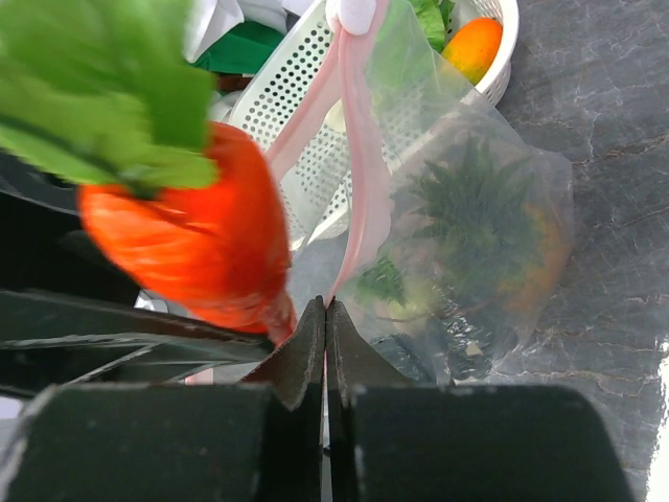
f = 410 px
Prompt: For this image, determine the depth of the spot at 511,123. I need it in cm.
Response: 41.3 cm.

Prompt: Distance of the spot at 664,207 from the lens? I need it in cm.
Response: 33.3 cm.

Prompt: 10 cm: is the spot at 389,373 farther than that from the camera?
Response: No.

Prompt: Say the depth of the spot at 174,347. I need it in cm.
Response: 13.7 cm.

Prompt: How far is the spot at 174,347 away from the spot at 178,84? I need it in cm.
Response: 9.5 cm.

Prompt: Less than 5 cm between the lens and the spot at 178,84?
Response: No.

